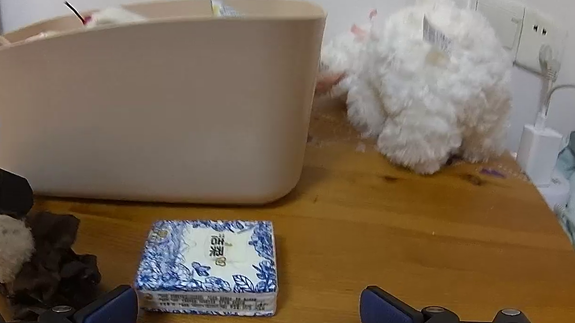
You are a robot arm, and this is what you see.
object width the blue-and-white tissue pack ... 0.062 m
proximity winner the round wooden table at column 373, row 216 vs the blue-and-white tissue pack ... The blue-and-white tissue pack
